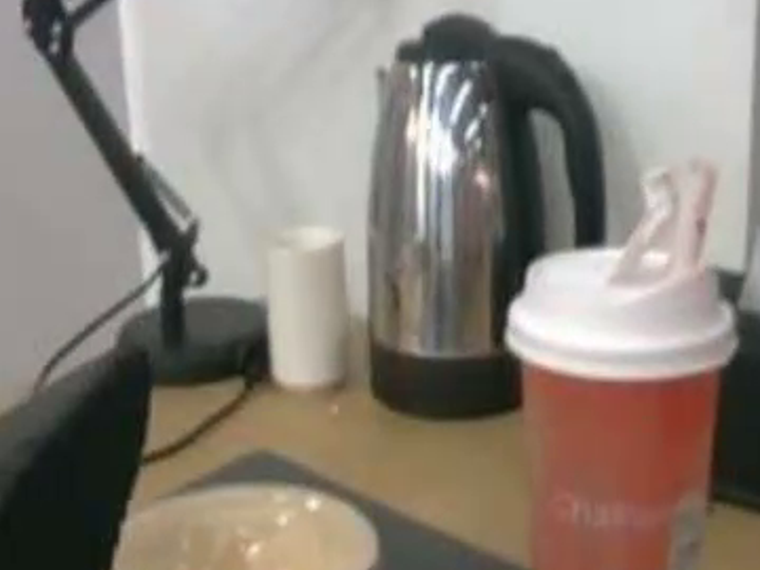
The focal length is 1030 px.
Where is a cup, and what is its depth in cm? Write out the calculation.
Location: (302, 262)
Endpoints: (267, 308), (347, 308)
Apparent size = 347 − 267 = 80 px
Real size ≈ 6.8 cm
Depth = focal length × real size / apparent size = 1030 × 6.8 / 80 = 87.5 cm
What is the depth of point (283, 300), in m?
0.868
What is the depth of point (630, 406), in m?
0.372
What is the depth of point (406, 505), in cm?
72.1
